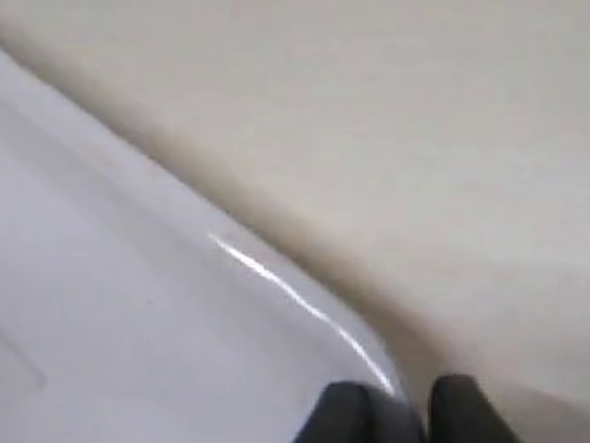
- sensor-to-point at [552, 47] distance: 5.7 in
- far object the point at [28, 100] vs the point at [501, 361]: The point at [28, 100]
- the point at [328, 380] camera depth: 5.4 in
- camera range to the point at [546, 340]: 5.4 in
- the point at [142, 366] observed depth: 5.7 in
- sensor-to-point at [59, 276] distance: 6.0 in
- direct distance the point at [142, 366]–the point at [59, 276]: 0.9 in
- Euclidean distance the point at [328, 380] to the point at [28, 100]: 3.0 in
